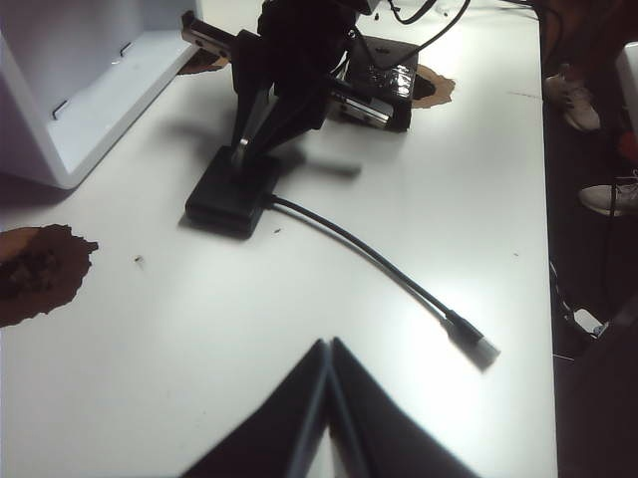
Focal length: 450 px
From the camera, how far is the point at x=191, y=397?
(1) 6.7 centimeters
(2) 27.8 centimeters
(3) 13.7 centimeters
(2) 27.8 centimeters
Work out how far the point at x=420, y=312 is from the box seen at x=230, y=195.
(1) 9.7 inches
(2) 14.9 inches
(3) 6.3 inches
(3) 6.3 inches
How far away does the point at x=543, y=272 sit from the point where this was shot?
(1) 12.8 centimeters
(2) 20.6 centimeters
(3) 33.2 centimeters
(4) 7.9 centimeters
(3) 33.2 centimeters
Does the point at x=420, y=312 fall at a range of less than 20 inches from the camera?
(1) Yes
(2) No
(1) Yes
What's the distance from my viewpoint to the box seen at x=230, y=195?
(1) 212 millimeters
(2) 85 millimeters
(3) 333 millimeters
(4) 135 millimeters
(3) 333 millimeters
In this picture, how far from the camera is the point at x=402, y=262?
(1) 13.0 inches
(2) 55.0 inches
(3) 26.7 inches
(1) 13.0 inches
